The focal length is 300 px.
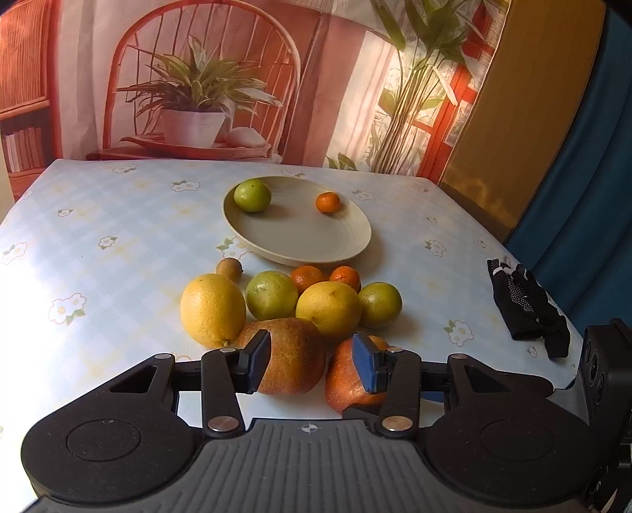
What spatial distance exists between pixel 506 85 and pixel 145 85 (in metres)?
0.91

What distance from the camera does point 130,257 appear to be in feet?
0.93

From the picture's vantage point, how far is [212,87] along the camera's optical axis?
19.46 inches

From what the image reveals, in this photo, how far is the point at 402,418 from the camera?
6.0 centimetres

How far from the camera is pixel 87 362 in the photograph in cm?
18.6

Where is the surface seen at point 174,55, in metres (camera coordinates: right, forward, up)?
(-0.265, 0.419, 0.412)

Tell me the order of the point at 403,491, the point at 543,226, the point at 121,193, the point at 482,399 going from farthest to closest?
1. the point at 543,226
2. the point at 121,193
3. the point at 482,399
4. the point at 403,491

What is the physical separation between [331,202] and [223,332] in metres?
0.27

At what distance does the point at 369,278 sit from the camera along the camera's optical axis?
1.169 ft

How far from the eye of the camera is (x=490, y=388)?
0.07 meters

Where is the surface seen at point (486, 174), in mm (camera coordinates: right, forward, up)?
(545, 755, 283)

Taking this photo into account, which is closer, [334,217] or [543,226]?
[334,217]

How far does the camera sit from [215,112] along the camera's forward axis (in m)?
0.53

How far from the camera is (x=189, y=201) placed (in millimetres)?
383

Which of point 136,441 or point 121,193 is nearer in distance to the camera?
point 136,441

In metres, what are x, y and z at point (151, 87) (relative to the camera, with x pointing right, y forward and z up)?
(-0.322, 0.451, 0.364)

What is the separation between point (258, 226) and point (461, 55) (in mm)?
706

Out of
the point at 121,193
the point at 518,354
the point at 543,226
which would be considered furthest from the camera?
the point at 543,226

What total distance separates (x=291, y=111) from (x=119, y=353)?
0.58m

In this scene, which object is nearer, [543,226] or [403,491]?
[403,491]

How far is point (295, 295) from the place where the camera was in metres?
0.26

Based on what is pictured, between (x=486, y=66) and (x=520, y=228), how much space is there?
1.688 feet

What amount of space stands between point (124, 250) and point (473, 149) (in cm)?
89.5
